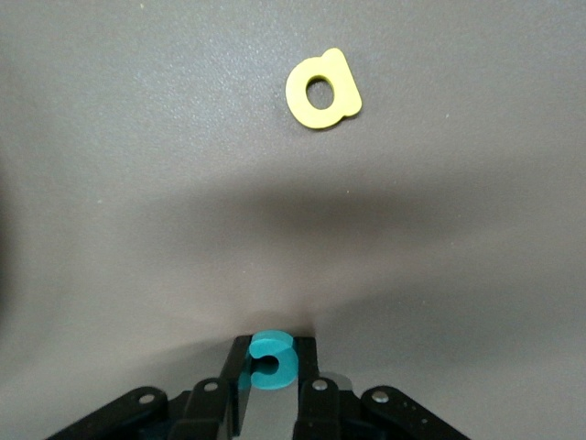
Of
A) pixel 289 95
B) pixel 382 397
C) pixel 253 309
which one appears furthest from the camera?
pixel 253 309

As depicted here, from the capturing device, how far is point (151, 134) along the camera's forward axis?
13.7 cm

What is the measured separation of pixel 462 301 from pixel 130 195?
14.6cm

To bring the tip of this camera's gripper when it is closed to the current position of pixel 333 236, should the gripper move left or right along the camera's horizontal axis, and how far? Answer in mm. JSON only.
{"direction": "right", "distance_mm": 26}

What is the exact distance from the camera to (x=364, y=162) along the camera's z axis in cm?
14.0

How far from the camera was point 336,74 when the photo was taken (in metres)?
0.128

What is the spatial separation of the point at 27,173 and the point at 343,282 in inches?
5.32

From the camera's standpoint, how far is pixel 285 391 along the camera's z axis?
161mm

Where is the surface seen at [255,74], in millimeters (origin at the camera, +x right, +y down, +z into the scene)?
(-15, -56, 133)

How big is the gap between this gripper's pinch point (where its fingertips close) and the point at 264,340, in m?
0.024

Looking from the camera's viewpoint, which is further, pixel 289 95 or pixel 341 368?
pixel 341 368

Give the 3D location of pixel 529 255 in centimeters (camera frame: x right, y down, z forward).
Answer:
(9.8, 1.3, 14.8)

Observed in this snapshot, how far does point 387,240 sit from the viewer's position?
146 millimetres

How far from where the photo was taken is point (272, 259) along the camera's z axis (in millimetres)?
148

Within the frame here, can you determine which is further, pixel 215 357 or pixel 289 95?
pixel 215 357

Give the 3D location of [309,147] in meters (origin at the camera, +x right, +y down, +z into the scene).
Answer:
(0.005, -0.030, 0.138)

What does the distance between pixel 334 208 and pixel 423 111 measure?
0.050 meters

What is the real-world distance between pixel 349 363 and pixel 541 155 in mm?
117

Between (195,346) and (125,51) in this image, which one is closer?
(125,51)

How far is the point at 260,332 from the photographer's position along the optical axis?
0.504 ft

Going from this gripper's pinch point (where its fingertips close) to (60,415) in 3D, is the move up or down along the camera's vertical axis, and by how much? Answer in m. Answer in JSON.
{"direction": "down", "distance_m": 0.026}

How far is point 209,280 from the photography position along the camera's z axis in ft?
0.490

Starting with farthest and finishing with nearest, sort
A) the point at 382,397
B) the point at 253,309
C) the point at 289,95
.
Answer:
the point at 253,309
the point at 289,95
the point at 382,397

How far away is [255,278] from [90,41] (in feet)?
0.359

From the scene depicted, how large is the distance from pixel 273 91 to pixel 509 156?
0.315ft

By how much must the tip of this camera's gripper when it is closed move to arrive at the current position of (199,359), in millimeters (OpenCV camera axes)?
(-33, -2, -7)

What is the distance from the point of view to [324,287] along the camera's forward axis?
0.150m
